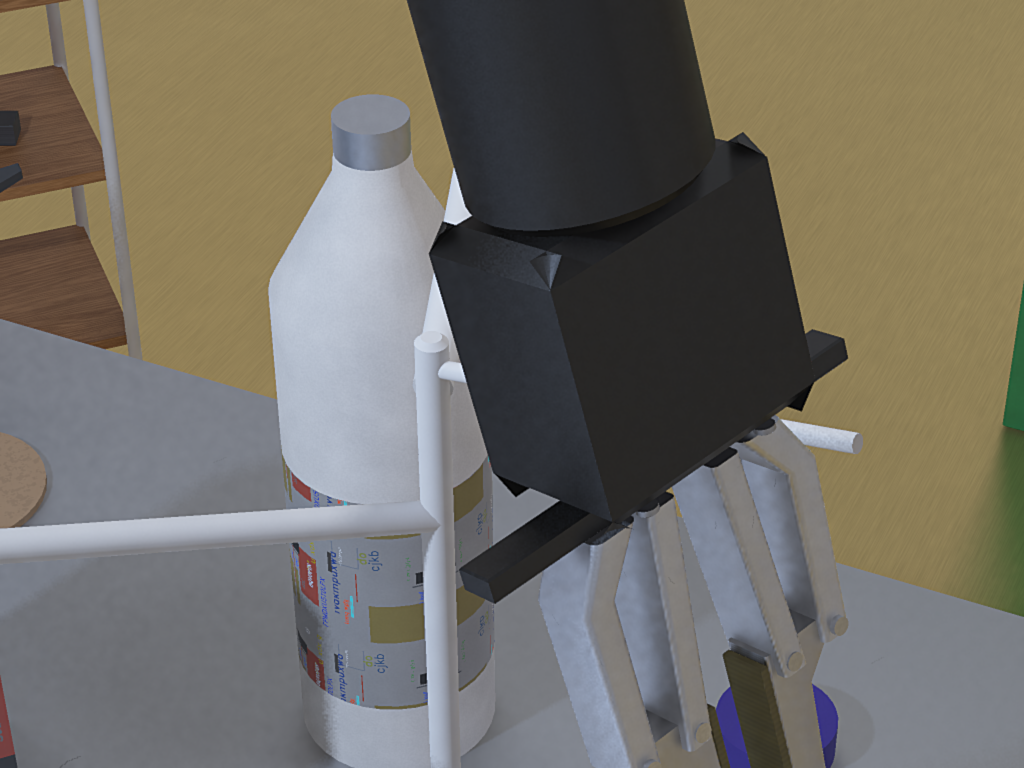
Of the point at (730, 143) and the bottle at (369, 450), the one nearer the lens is the point at (730, 143).
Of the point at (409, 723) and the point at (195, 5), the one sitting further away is the point at (195, 5).
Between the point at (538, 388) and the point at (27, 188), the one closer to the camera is the point at (538, 388).
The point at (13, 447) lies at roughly 123.1 cm from the camera.
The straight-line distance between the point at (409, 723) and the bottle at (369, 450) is 15.3 cm.
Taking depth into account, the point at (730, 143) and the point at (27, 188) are 175.7 cm apart.
